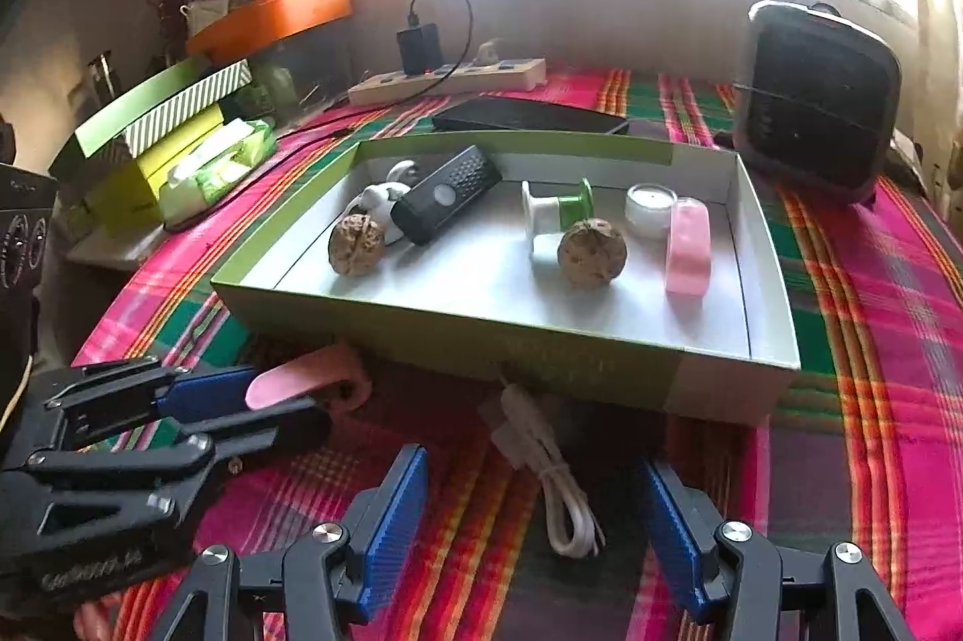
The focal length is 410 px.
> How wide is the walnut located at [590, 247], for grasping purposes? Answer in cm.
2.7cm
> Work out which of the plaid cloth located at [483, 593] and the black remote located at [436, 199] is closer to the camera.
the plaid cloth
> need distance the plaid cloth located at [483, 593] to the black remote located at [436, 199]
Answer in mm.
175mm
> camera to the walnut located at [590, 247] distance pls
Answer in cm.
15.1cm
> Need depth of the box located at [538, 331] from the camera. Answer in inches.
4.5in
